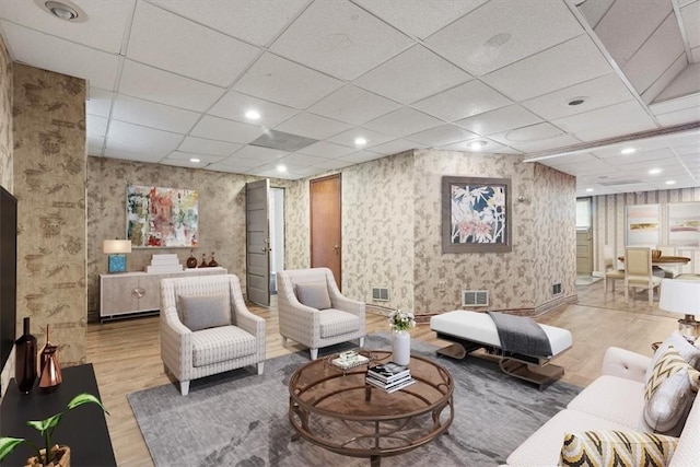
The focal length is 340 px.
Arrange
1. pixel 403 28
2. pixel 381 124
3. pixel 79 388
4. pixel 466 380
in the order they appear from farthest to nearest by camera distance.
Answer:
pixel 381 124 → pixel 466 380 → pixel 403 28 → pixel 79 388

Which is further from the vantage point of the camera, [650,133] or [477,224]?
[477,224]

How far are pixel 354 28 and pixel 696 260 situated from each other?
11.3 meters

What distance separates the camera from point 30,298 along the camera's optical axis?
2615mm

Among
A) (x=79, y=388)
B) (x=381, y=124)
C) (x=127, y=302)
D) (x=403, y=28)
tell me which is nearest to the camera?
(x=79, y=388)

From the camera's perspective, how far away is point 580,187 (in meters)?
8.62

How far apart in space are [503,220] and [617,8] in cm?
366

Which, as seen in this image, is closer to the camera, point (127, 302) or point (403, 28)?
point (403, 28)

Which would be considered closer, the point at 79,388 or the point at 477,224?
the point at 79,388

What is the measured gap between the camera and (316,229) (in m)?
6.98

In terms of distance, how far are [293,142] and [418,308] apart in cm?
298

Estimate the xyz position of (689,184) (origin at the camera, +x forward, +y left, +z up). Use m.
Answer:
(8.30, -8.19, 1.19)

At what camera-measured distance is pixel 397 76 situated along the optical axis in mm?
2771

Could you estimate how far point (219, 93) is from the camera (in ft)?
10.1

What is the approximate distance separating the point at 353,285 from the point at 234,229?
9.04 ft

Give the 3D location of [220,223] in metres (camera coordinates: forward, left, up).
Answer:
(6.81, 2.57, 0.19)

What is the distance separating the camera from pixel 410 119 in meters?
3.80

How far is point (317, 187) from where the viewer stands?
276 inches

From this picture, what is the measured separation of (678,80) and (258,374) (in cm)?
470

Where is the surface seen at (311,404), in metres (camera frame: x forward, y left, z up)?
(2.09, 0.24, -1.04)

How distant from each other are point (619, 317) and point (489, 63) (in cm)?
503

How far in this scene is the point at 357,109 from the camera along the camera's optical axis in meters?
3.49

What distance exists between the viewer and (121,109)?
11.3ft
